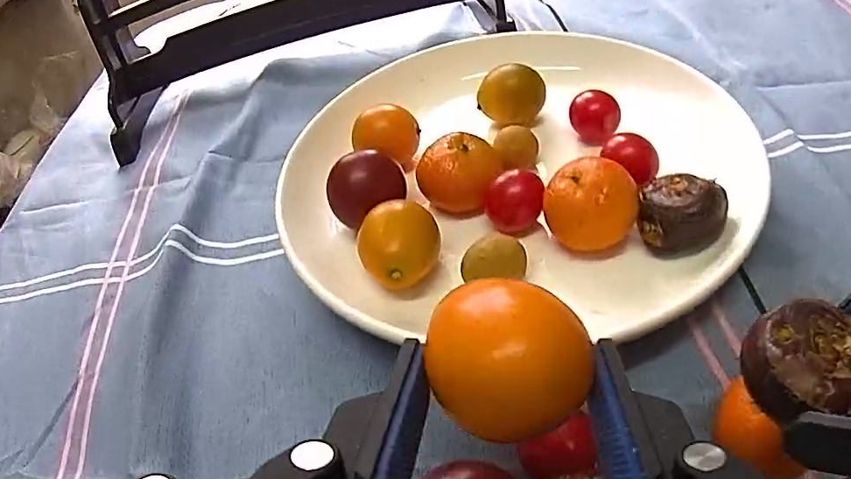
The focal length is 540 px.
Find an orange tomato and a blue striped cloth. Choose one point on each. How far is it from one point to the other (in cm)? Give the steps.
Orange tomato: at (506, 369), depth: about 10.0 cm
Blue striped cloth: at (103, 313), depth: about 24.5 cm
Offset in the image plane: about 23.4 cm
Depth offset = 24.5 - 10.0 = 14.5 cm
Total distance = sqrt(offset in the image plane^2 + depth offset^2) = sqrt(23.4^2 + 14.5^2) = 27.5 cm
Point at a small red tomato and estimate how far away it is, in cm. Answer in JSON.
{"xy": [559, 446], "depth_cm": 16.6}
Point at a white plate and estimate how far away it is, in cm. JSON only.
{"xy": [699, 102], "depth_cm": 30.3}
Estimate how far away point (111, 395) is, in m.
0.208
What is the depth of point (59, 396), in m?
0.204
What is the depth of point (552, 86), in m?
0.352
